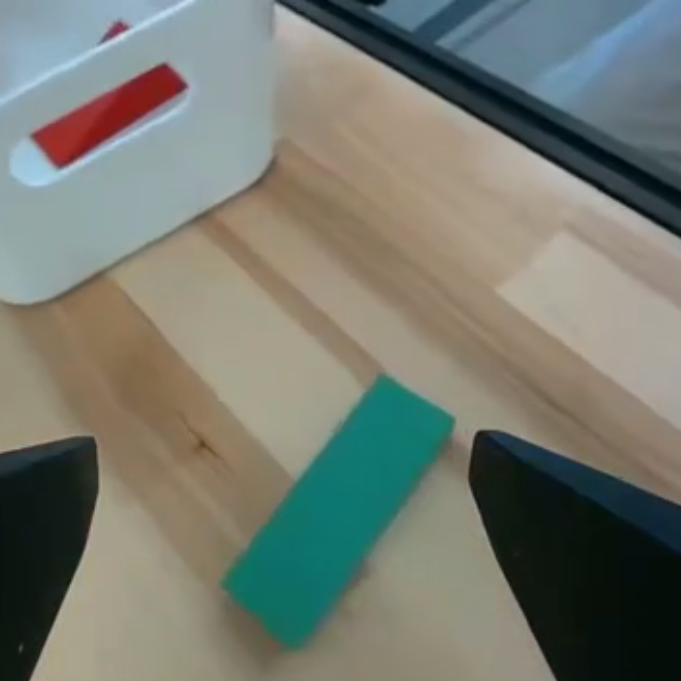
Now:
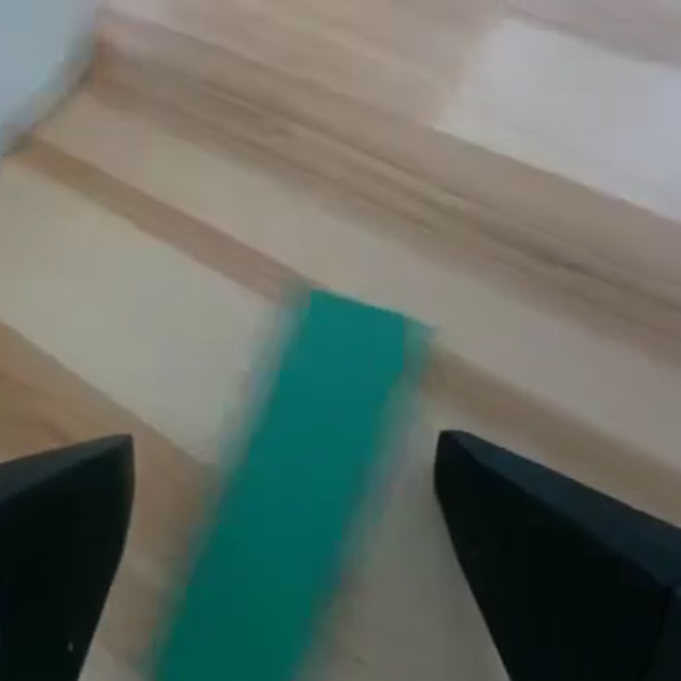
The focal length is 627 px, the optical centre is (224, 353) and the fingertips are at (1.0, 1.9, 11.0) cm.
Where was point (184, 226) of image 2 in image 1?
[306, 308]
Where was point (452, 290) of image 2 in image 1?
[475, 401]
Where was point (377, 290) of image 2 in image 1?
[423, 385]
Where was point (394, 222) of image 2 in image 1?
[450, 347]
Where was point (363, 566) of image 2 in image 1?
[384, 567]
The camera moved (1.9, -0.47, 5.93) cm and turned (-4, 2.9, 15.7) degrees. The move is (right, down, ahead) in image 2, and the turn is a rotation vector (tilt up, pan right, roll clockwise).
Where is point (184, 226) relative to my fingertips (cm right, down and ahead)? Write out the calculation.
Match in image 1: (306, 308)
Lens distortion: small
Corrected for the turn = (306, 308) rotated by (4, -2.9, -15.7) degrees = (254, 248)
Shift in x = 254 - 184 = 70 px
Pixels from centre = 254 - 224 = 30 px
Depth = (focal length * move right - pixels from centre * move ahead) / shift = (627 * 1.9 - 30 * 5.93) / 70 = (1191.3 - 177.9) / 70 = 1013.4 / 70 = 14.5 cm
Right of the camera = (x - centre x) * depth / focal length = (184 - 224) * 14.5 / 627 = -0.9 cm
Down from the camera = (y - centre y) * depth / focal length = (226 - 353) * 14.5 / 627 = -2.9 cm
From the fingertips = (right, down, depth) - fingertips = (-0.9, -2.9, 14.5) - (1.0, 1.9, 11.0) = (-1.9, -4.8, 3.5) cm
Is that point where the fingertips would close? no
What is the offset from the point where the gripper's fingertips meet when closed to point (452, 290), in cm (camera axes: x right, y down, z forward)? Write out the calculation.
Match in image 1: (475, 401)
Lens distortion: small, but the shift is too small to rely on once the turn is undone
Estimated depth: about 11.8 cm
Right of the camera = (x - centre x) * depth / focal length = (452 - 224) * 11.8 / 627 = 4.3 cm
Down from the camera = (y - centre y) * depth / focal length = (290 - 353) * 11.8 / 627 = -1.2 cm
From the fingertips = (right, down, depth) - fingertips = (4.3, -1.2, 11.8) - (1.0, 1.9, 11.0) = (3.3, -3.1, 0.8) cm
Is that point where the fingertips would close? no
